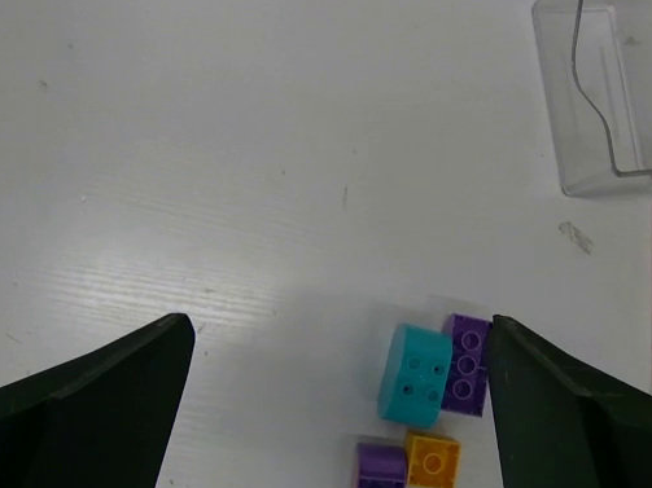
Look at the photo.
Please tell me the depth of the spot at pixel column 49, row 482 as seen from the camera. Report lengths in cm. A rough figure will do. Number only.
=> 8
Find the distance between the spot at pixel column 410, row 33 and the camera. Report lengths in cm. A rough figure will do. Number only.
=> 38
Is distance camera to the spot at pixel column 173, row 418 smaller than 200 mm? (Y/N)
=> Y
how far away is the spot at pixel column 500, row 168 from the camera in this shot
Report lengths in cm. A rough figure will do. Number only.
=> 37
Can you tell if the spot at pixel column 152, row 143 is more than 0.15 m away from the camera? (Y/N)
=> Y
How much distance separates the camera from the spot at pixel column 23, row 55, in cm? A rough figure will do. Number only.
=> 36
